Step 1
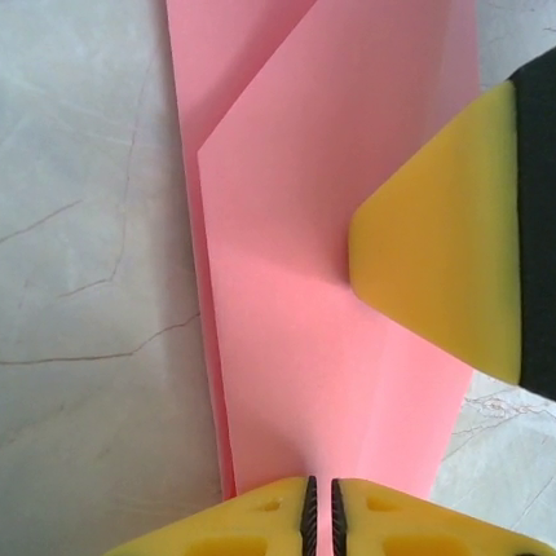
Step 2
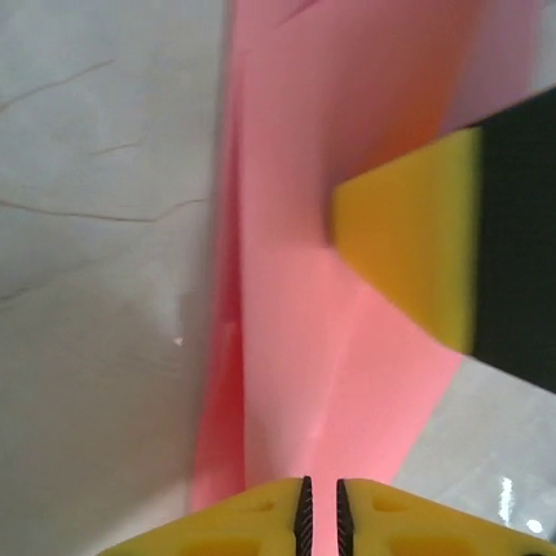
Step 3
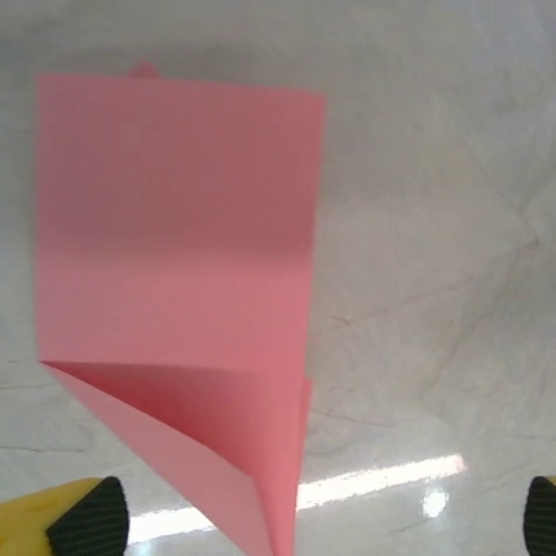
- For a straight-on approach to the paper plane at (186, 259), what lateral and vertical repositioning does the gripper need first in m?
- 0.052 m left, then 0.005 m up
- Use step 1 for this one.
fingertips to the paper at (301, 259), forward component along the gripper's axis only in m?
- Roughly 0.025 m
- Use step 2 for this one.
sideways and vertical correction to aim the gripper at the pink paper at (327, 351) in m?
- 0.001 m right, then 0.012 m up
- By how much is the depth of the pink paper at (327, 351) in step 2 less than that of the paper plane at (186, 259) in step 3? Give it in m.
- 0.076 m
